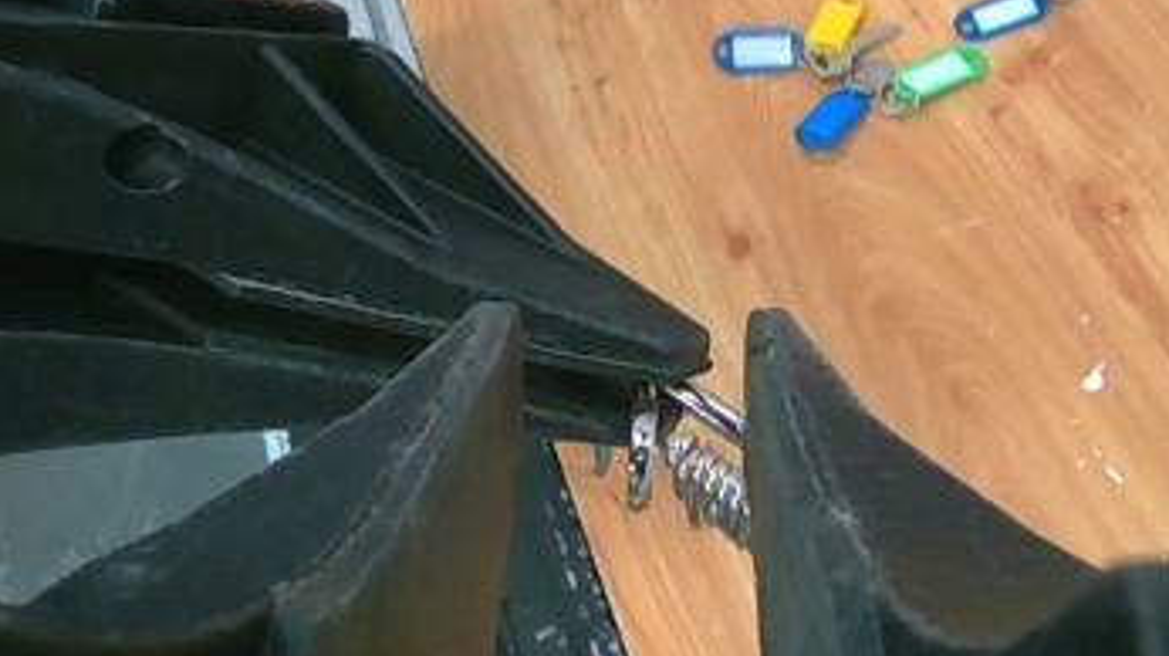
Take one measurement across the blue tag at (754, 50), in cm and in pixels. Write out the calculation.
Physical span ≈ 4.6 cm
Edges: (714, 50), (802, 50)
Span in pixels = 802 - 714 = 88 px
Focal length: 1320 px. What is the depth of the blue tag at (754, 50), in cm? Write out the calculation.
Distance = focal length · physical span / span in pixels = 1320 · 4.6 / 88 = 69.0 cm
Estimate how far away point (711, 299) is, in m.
0.62
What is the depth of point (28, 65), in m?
0.16
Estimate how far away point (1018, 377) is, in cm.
56.6
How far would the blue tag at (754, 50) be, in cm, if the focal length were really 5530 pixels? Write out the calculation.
Distance = focal length · physical span / span in pixels = 5530 · 4.6 / 88 = 289.1 cm
